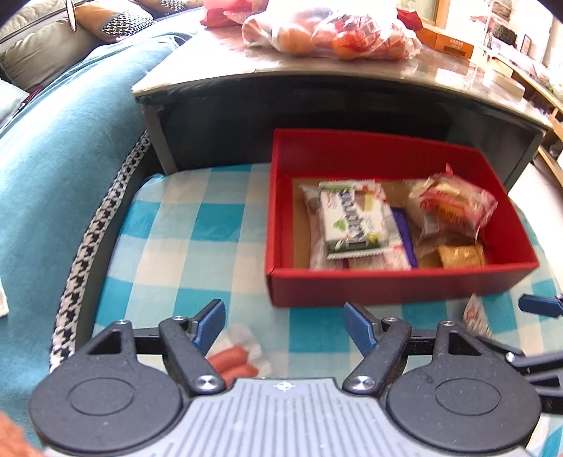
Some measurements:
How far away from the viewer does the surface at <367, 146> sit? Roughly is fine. 29 cm
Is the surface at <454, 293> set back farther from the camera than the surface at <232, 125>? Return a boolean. False
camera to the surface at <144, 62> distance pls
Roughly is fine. 33 cm
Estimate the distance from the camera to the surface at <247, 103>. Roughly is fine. 26 cm
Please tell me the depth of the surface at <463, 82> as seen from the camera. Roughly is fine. 25 cm
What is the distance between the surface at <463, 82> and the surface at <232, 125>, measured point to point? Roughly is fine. 33 cm
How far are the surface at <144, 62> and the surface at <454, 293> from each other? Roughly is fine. 57 cm
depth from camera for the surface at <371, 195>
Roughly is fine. 24 cm
